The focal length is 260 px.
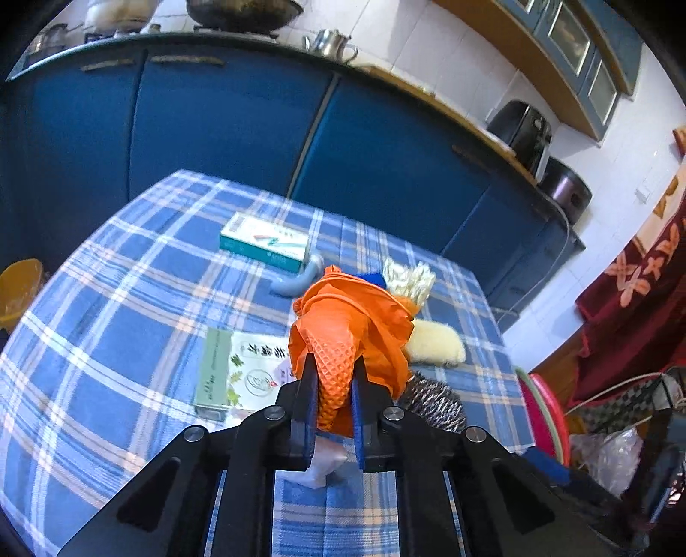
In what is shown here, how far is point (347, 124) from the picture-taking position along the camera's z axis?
0.444 metres

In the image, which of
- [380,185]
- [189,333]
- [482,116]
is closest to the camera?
[189,333]

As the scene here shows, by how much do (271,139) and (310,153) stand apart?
0.084 meters

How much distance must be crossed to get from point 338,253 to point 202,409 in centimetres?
24.4

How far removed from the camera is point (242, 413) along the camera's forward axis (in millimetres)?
128

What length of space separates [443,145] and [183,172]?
52.7cm

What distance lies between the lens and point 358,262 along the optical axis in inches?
13.10

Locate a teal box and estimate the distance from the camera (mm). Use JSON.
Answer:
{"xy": [266, 242], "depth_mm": 259}

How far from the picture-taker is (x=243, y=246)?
25.2cm

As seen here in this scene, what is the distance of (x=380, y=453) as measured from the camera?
2.40 inches

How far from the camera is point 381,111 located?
16.90 inches

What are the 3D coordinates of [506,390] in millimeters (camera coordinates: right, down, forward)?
(213, 124, 269)

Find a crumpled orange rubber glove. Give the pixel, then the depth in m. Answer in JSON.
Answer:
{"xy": [356, 317], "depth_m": 0.125}

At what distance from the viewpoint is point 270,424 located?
0.221 feet

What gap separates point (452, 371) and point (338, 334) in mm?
206

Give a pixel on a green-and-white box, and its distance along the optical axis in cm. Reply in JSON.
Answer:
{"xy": [240, 373], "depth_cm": 14.9}

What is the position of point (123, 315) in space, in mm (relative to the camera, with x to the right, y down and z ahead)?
(-168, 18, 158)

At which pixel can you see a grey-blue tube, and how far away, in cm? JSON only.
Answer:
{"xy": [296, 285], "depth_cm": 24.1}

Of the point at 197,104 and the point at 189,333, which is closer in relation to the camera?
the point at 189,333

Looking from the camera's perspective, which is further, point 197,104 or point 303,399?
point 197,104

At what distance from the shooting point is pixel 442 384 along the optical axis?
0.196 m
